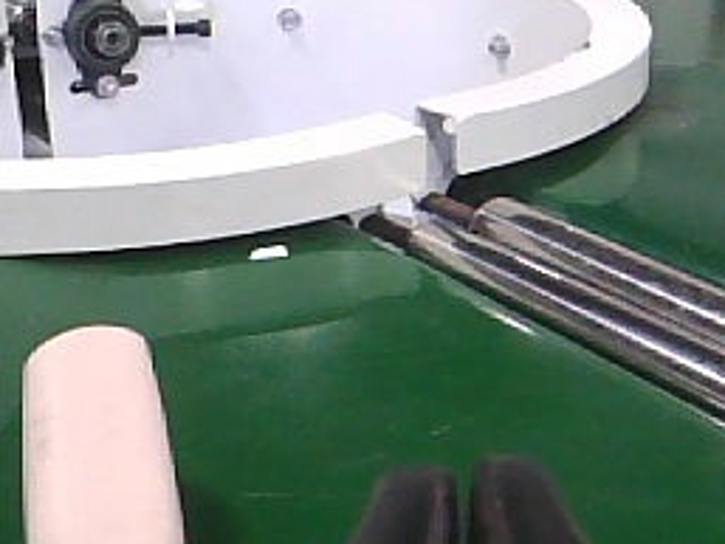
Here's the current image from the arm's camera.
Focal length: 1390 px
The depth of the point at x=227, y=370 exceeds that of the point at x=117, y=449 by 0.162 metres.
In this photo, of the point at x=520, y=215 and the point at x=709, y=353, the more distant one is the point at x=520, y=215.
As the crow flies, the point at x=227, y=370 to the point at x=709, y=353 is 0.191 metres.
Relative to the camera, the point at x=495, y=365 sits at a depth of 0.543 metres.
The range from the camera to the point at x=328, y=531 is 0.444 metres.
The camera is separated from the point at x=255, y=443 by 0.494 metres.
